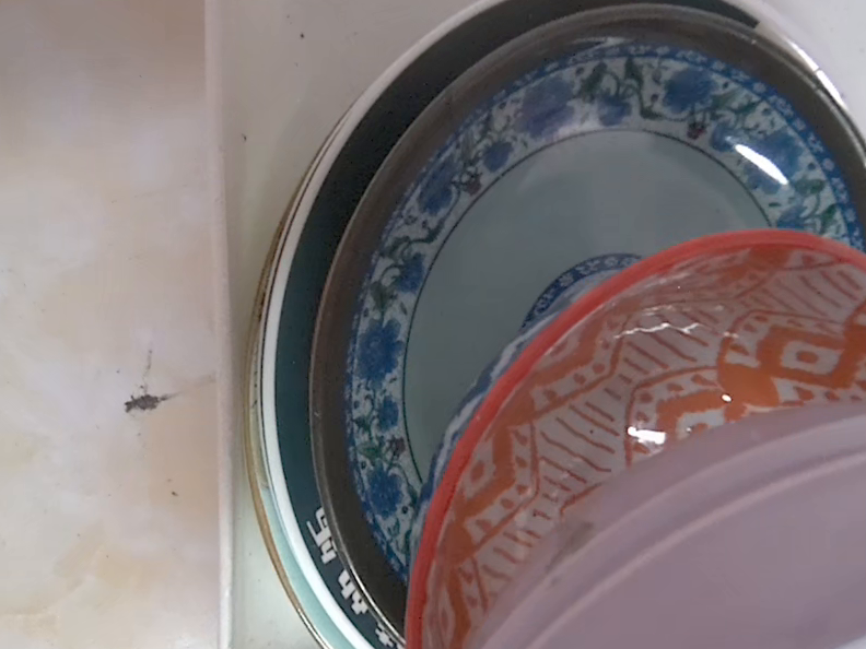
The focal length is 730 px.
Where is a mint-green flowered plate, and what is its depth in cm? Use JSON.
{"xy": [495, 249], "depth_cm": 17.0}
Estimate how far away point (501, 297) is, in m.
0.17
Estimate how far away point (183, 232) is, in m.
0.19
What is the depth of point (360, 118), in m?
0.16
